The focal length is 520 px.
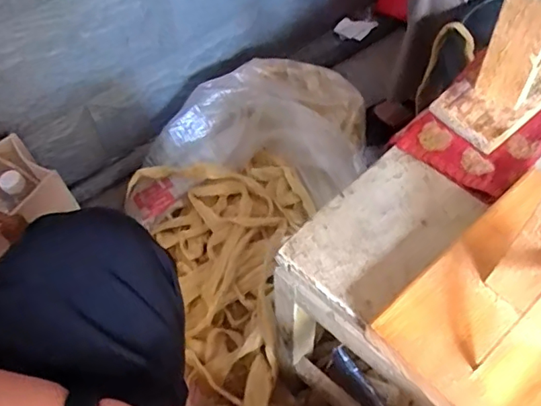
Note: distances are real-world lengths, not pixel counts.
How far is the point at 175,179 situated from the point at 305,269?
507 millimetres

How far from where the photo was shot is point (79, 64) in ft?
2.745

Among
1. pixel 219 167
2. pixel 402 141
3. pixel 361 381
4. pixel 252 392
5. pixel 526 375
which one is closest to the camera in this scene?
pixel 526 375

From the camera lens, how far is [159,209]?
2.833 feet

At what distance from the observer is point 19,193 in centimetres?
76.1

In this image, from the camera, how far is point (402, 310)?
37.5 cm

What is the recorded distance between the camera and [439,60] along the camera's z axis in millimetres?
780

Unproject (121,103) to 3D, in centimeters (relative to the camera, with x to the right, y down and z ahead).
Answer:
(-27.1, -18.1, 94.8)

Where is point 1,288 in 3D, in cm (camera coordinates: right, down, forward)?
(-18.8, 6.0, 37.1)

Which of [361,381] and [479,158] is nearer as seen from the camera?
[479,158]

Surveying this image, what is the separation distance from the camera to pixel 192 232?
2.702ft

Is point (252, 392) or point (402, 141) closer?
point (402, 141)

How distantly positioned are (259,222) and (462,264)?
0.453 metres

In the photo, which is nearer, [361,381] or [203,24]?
[361,381]

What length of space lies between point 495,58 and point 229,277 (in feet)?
1.535

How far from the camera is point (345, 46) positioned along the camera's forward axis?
4.071ft

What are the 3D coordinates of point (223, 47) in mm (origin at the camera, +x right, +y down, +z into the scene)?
(-96, -317, 1051)

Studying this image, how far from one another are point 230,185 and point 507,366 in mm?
604

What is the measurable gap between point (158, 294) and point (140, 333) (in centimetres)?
3.1

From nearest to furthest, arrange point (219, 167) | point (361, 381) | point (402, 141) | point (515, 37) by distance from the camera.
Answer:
point (515, 37) < point (402, 141) < point (361, 381) < point (219, 167)

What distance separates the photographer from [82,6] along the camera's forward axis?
30.53 inches

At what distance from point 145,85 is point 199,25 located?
15.2 centimetres

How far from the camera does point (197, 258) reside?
2.678ft
